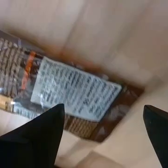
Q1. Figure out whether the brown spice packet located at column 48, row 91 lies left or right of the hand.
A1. left

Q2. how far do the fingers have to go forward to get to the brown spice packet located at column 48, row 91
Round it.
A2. 3 centimetres

